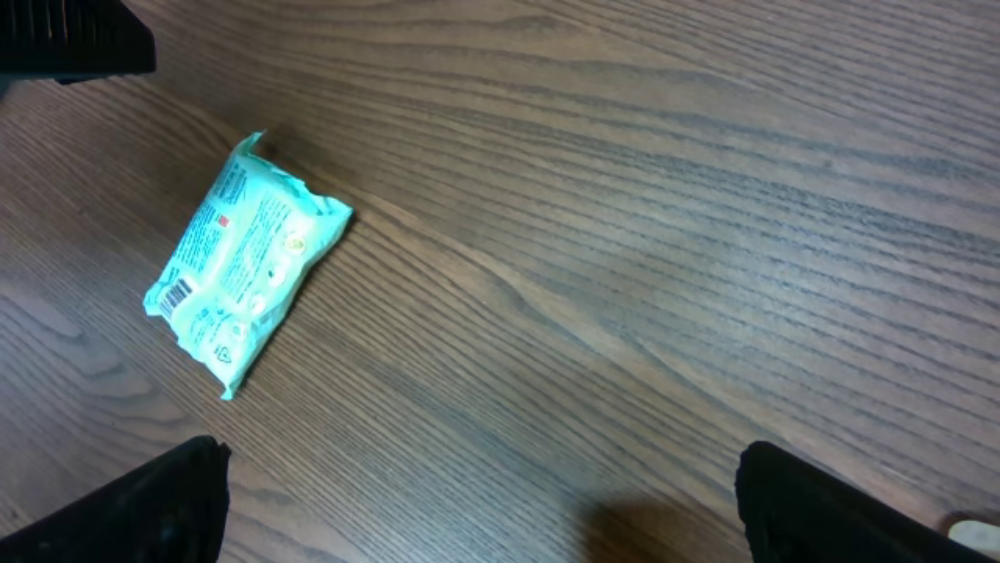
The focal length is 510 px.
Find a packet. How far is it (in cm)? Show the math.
Position in the image: (242, 261)
Edge pixels: (187, 228), (293, 299)
Apparent size = sqrt((293 - 187)^2 + (299 - 228)^2) = 128 px
Physical size ≈ 7.1 cm
Depth = focal length * physical size / apparent size = 510 * 7.1 / 128 = 28.3 cm
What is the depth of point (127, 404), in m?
0.309
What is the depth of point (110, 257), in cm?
32.1
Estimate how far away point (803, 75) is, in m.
0.216
